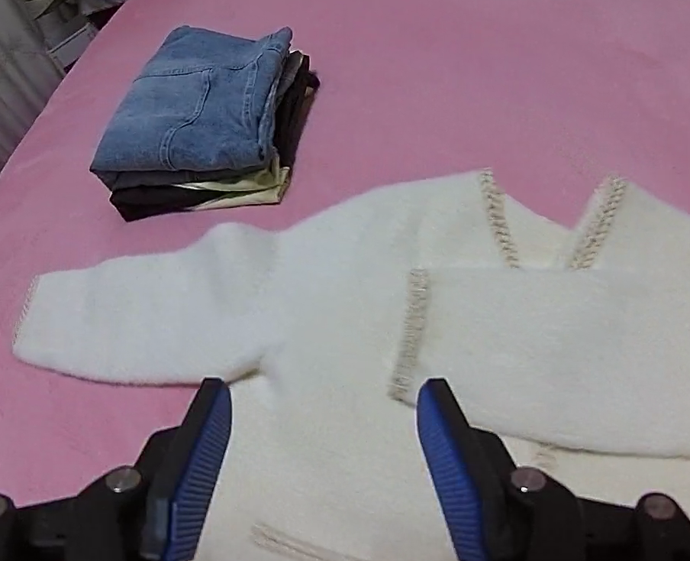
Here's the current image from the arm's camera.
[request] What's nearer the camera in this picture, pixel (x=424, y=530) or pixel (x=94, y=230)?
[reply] pixel (x=424, y=530)
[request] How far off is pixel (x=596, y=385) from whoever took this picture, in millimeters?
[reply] approximately 351 mm
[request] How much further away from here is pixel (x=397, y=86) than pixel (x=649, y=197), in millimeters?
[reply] approximately 212 mm
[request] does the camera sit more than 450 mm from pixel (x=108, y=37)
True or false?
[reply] true
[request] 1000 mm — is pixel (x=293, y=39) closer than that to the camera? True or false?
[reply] true
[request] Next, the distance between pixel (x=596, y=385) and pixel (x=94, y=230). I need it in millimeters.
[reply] approximately 673 mm
